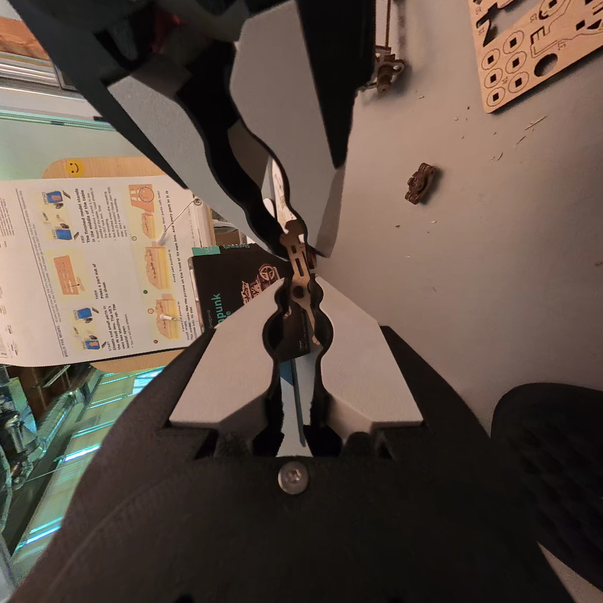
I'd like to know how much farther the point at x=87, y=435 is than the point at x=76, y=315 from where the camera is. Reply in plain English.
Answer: By about 406.0 centimetres.
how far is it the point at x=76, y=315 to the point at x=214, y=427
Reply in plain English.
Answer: Just about 48.1 centimetres.
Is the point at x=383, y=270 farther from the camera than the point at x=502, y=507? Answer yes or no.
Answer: yes
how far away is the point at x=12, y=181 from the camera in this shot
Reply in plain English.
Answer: Depth: 36.3 centimetres.
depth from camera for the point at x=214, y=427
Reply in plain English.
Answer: Estimated at 6.3 centimetres.
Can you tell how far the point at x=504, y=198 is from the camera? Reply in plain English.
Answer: 17.9 centimetres from the camera.
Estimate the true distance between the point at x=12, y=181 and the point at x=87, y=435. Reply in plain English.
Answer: Estimated: 587.5 centimetres.
